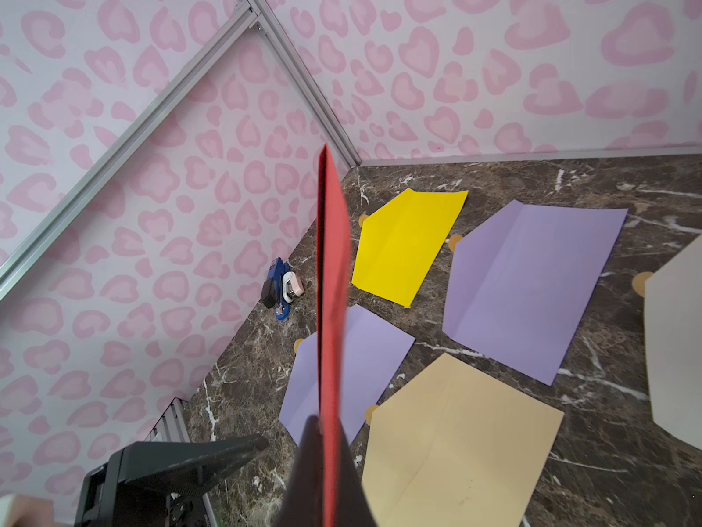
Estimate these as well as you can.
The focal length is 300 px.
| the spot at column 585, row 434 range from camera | 0.30 m |
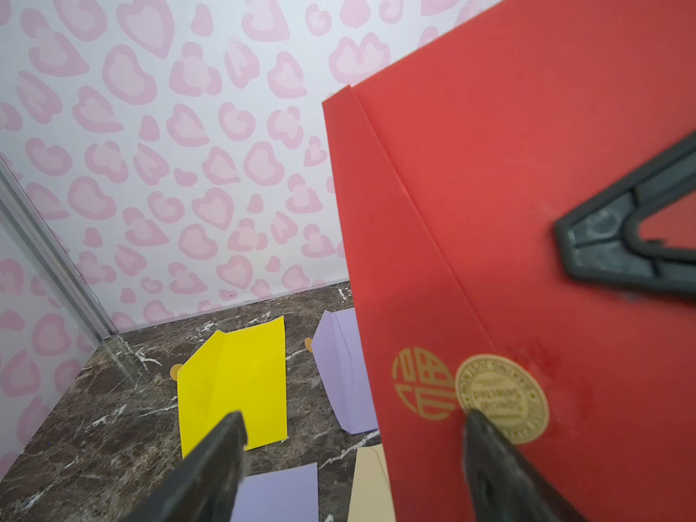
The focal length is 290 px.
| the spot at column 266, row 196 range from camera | 0.54 m |
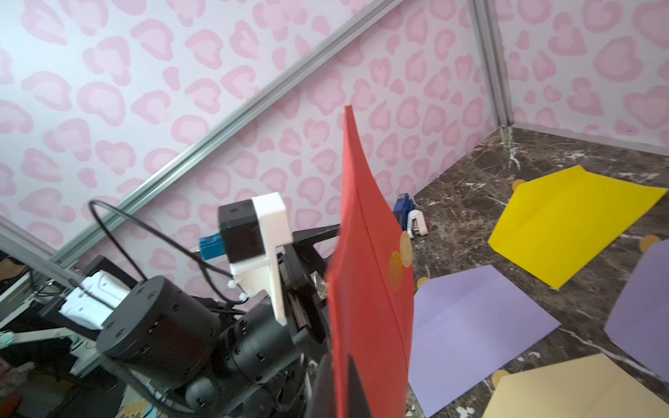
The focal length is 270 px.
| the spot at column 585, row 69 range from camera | 0.51 m |
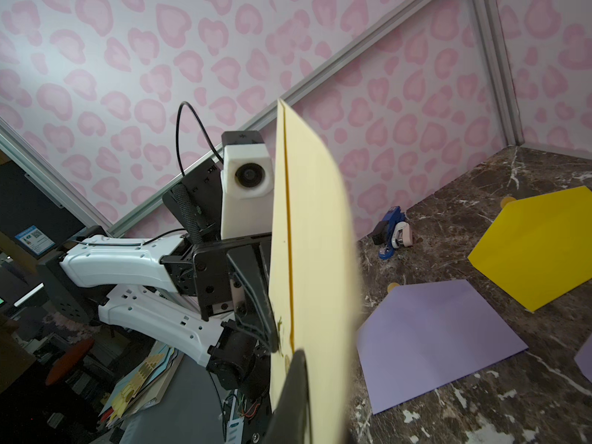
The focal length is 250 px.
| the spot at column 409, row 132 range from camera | 0.63 m |
